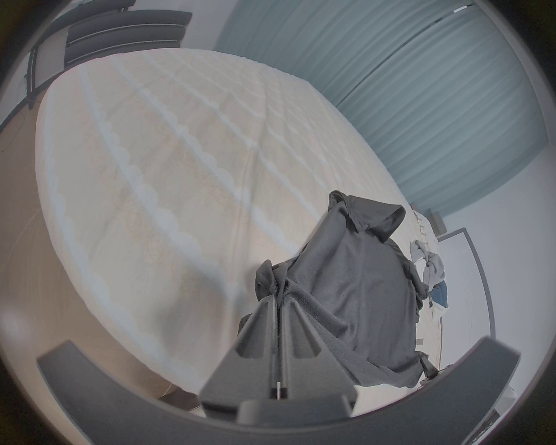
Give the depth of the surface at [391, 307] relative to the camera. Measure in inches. About 9.7 inches.
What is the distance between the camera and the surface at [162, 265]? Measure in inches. About 3.6 inches.
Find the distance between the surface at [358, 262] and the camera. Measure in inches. About 8.5 inches.
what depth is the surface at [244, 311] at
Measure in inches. About 4.5 inches.
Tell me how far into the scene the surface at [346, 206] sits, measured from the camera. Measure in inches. About 9.6 inches.
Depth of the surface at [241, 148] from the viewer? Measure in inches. About 7.2 inches.
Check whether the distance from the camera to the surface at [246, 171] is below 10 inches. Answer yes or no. Yes.
